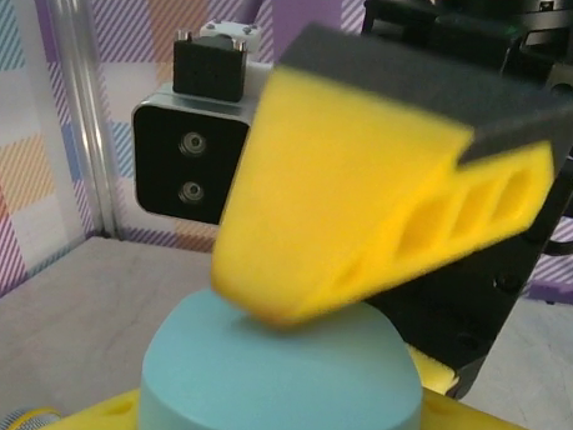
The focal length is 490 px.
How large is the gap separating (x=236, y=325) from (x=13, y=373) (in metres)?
0.50

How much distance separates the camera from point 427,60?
0.288ft

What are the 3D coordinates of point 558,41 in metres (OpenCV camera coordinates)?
(0.092, -0.059, 0.170)

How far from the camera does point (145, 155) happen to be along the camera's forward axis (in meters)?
0.16

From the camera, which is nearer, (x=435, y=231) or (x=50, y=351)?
(x=435, y=231)

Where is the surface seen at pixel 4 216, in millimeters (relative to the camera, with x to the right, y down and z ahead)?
(-369, 2, 627)

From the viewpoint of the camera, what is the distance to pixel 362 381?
6.0 cm

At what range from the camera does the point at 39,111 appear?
673 millimetres

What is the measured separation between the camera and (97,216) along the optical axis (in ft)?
2.61

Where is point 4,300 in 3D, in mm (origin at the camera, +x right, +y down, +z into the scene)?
(-348, 105, 588)

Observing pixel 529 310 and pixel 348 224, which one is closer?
pixel 348 224

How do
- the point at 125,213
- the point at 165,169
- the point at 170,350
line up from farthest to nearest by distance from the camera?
the point at 125,213 > the point at 165,169 > the point at 170,350

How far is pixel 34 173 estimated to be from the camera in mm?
670

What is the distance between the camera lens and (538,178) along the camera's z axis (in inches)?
3.41

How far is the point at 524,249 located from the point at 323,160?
0.262 ft

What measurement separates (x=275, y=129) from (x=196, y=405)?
0.04 m

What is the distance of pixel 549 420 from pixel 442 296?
1.154 feet

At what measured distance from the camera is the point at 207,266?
658 mm

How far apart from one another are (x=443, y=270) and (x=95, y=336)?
47.0 cm

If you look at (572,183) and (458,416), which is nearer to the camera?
(458,416)

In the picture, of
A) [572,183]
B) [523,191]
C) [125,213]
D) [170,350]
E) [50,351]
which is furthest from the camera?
[125,213]

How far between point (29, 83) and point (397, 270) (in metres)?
0.71

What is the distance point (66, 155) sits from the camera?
0.73 metres
